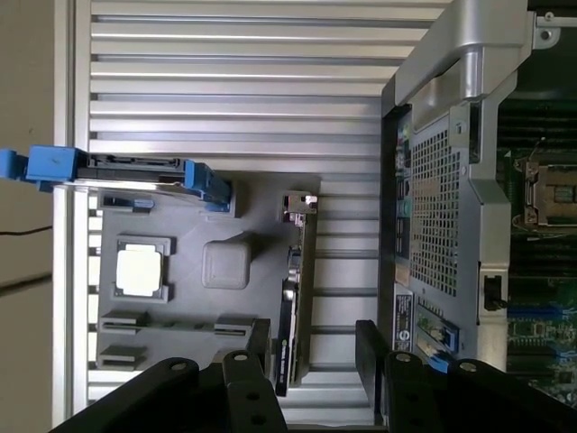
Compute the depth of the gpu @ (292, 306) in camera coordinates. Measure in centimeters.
28.6 centimeters.
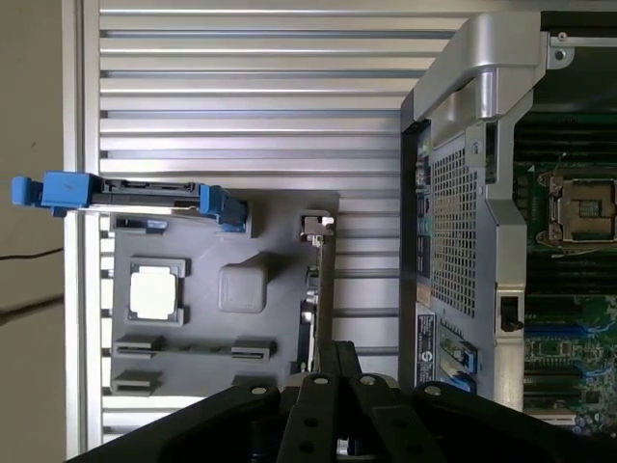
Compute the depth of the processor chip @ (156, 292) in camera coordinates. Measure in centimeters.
35.7 centimeters.
